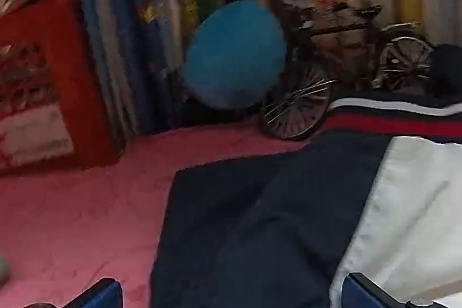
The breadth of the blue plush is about 3.0 in.
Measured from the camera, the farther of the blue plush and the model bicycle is the model bicycle.
